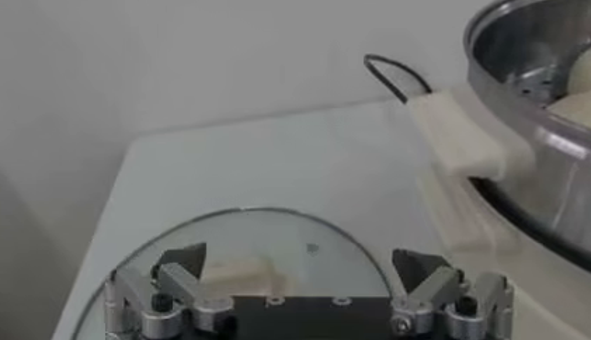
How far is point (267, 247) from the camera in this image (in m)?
0.461

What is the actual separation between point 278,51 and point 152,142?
0.724ft

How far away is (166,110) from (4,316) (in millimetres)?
551

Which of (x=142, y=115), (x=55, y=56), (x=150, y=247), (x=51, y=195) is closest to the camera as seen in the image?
(x=150, y=247)

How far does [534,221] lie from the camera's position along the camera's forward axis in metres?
0.253

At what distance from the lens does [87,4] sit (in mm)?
561

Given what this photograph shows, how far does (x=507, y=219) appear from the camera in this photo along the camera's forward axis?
265 mm

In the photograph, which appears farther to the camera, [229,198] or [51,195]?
[51,195]

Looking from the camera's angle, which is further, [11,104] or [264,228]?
[11,104]

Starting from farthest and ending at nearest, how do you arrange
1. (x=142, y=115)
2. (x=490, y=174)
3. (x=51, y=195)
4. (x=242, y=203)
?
(x=51, y=195)
(x=142, y=115)
(x=242, y=203)
(x=490, y=174)

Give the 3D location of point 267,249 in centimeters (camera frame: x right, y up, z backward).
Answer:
(-2.8, -7.7, -46.0)

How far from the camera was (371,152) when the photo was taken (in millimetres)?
579

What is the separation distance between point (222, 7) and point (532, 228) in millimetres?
463

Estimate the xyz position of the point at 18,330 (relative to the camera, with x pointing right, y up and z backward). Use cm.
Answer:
(-53.5, -31.0, -88.1)

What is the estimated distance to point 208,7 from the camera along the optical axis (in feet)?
1.905

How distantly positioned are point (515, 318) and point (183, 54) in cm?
49.1

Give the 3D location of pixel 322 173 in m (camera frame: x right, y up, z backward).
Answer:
(0.031, -0.003, -0.553)

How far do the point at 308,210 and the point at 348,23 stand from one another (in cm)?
26.9

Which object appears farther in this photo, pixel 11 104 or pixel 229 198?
pixel 11 104

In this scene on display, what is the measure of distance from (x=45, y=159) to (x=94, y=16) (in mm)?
241

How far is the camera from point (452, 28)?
636 mm

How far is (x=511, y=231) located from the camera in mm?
268

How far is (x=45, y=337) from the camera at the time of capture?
0.900 metres
